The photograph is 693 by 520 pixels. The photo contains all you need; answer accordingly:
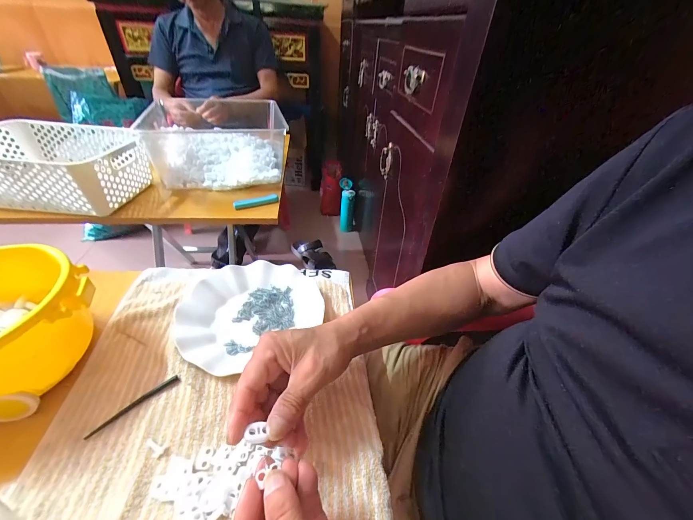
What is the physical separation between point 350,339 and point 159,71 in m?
1.43

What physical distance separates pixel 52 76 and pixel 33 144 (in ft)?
2.79

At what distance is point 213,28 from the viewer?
1070 mm

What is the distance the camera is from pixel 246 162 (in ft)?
2.48

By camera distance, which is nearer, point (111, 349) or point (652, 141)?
point (652, 141)

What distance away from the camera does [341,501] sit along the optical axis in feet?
0.84

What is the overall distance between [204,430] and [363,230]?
4.283 feet

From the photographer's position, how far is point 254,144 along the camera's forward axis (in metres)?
0.81

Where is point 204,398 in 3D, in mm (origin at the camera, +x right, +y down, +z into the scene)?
(-153, 149, 314)

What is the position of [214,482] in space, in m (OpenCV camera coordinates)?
(-0.116, 0.194, 0.256)

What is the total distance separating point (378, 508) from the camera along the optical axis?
25.4 cm

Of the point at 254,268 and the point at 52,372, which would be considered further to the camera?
the point at 254,268

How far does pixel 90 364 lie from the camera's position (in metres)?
0.34

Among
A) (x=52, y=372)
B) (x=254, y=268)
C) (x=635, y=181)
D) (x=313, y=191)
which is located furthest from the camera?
(x=313, y=191)

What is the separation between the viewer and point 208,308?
1.311 feet

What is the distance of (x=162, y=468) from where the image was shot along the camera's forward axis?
264 millimetres

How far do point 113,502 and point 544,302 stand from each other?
41.2 centimetres

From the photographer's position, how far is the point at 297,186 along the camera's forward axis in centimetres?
188.1

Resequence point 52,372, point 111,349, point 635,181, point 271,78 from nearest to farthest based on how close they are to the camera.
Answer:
point 635,181, point 52,372, point 111,349, point 271,78

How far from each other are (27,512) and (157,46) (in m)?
1.42

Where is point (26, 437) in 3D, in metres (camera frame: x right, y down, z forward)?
(-0.320, 0.177, 0.293)

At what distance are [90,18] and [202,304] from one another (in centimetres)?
255.2

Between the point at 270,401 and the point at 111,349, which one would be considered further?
the point at 111,349
